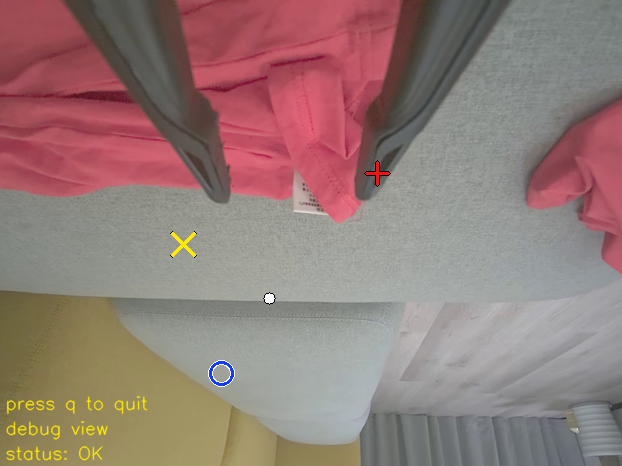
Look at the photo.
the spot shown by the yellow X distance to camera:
284 mm
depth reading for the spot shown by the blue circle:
742 mm
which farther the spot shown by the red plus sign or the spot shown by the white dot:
The spot shown by the white dot
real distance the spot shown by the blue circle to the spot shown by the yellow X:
566 mm
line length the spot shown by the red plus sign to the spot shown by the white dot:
327 mm
